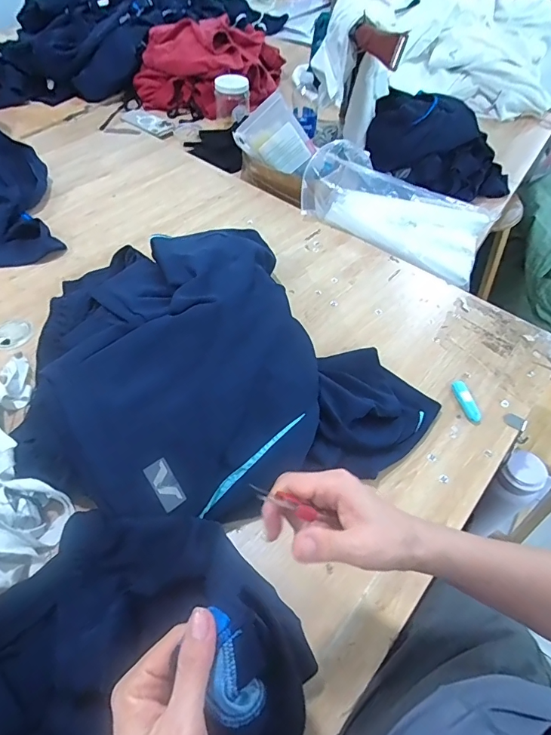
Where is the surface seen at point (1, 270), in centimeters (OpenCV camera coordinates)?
(-49.6, -17.5, 76.8)

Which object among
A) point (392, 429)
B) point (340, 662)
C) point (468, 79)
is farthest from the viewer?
point (468, 79)

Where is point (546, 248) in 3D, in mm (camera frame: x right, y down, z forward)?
(873, -384, 1370)

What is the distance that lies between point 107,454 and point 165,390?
9.2cm

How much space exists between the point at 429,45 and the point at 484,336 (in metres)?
1.07

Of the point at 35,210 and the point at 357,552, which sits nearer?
the point at 357,552

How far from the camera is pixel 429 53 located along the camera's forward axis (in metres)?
1.27

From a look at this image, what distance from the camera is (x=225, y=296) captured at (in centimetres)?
56.1

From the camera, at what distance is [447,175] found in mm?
960

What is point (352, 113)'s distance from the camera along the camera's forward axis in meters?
0.99

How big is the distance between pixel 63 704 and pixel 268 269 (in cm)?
56.5

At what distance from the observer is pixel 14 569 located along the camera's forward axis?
47.4 cm

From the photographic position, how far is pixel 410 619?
0.46 metres

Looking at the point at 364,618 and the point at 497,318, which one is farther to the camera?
the point at 497,318

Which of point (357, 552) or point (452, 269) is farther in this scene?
point (452, 269)

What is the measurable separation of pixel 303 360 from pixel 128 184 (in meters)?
0.65

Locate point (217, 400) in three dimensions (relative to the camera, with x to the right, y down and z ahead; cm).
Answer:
(-6.8, 3.8, 49.5)

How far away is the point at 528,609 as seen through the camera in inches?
12.52

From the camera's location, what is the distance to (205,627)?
0.25m

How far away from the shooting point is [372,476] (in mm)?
548

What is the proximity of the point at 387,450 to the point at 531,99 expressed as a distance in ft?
3.99

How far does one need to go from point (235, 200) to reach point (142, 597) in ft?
2.51

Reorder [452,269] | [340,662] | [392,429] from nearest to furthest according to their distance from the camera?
1. [340,662]
2. [392,429]
3. [452,269]
